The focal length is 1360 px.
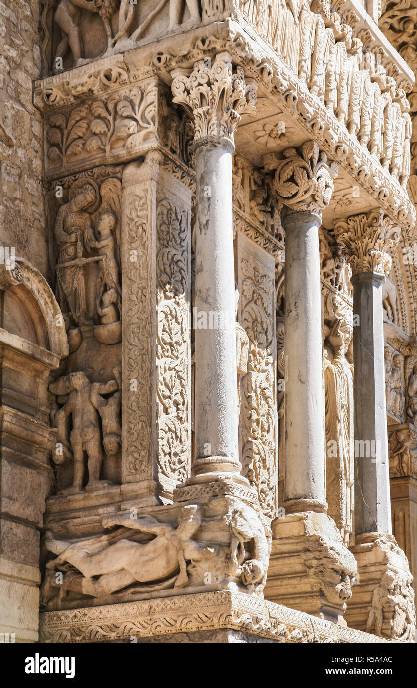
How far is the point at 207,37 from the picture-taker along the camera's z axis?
11203 millimetres

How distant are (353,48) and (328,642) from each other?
601 centimetres

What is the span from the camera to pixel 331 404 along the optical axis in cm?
1495

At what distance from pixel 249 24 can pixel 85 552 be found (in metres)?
4.66

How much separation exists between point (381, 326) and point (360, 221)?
3.74 feet

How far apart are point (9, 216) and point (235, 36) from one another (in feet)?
7.95

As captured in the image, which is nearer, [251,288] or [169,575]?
[169,575]

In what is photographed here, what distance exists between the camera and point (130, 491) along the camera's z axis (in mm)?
10828

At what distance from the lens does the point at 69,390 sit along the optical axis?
11453 mm

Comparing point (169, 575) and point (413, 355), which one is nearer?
point (169, 575)

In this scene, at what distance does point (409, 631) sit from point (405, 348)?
6.03 m

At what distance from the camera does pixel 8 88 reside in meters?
11.8

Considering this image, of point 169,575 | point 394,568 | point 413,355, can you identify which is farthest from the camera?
point 413,355

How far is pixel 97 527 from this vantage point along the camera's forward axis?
10.9 m

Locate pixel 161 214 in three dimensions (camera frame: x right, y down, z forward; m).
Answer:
(-0.40, -1.11, 11.55)

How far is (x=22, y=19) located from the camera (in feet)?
39.9

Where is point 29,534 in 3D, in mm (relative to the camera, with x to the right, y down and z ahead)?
(-1442, 1535, 10914)

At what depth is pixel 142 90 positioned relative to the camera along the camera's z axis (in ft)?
38.4

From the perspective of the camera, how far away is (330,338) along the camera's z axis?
1512 centimetres

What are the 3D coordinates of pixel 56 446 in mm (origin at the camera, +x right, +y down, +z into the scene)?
(-1274, 858, 11336)

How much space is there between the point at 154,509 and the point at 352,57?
17.9ft

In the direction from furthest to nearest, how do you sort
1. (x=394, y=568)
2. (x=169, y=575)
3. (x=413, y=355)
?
(x=413, y=355) > (x=394, y=568) > (x=169, y=575)
